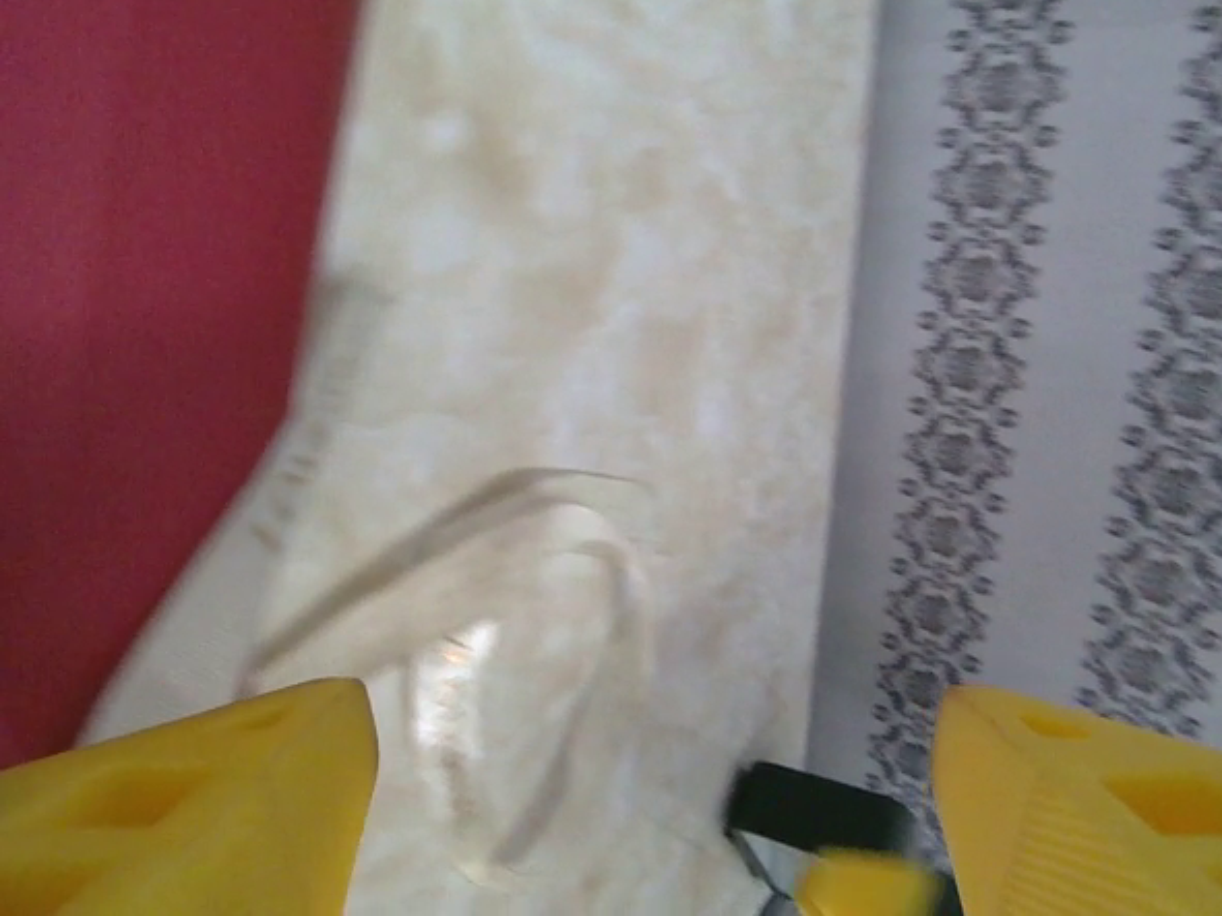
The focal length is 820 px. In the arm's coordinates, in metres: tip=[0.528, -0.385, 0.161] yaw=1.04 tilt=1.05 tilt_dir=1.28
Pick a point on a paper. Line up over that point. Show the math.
Paper: pixel (145, 234)
Going straight down, the gripper lands at: (62, 511)
Offset right in the image ≈ 0.023 m
Offset up in the image ≈ 0.054 m
Image right, in the arm's axes = (cos(yaw), sin(yaw)) = (cos(1.04), sin(1.04)) = (0.506, 0.862)
Image up, in the arm's axes = (-sin(yaw), cos(yaw)) = (-0.862, 0.506)
Move = offset right × image right + offset up × image up = 0.023 × (0.506, 0.862) + 0.054 × (-0.862, 0.506) = (-0.035, 0.047) m
Target = tip + move = (0.528, -0.385) + (-0.035, 0.047) = (0.493, -0.338) m
Distance to move = √((-0.035)² + 0.047²) = 0.059 m
Lined up before moving (within 0.02 m)? 0.059 ≥ 0.02, so no
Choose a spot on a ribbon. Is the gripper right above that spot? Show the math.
Ribbon: pixel (455, 522)
Going straight down, the gripper lands at: (62, 511)
Offset right in the image ≈ 0.108 m
Offset up in the image ≈ -0.036 m
Image right, in the arm's axes = (cos(yaw), sin(yaw)) = (cos(1.04), sin(1.04)) = (0.506, 0.862)
Image up, in the arm's axes = (-sin(yaw), cos(yaw)) = (-0.862, 0.506)
Move = offset right × image right + offset up × image up = 0.108 × (0.506, 0.862) + (-0.036) × (-0.862, 0.506) = (0.086, 0.075) m
Target = tip + move = (0.528, -0.385) + (0.086, 0.075) = (0.614, -0.310) m
Distance to move = √(0.086² + 0.075²) = 0.114 m
Lined up (within 0.02 m)? 0.114 ≥ 0.02, so no
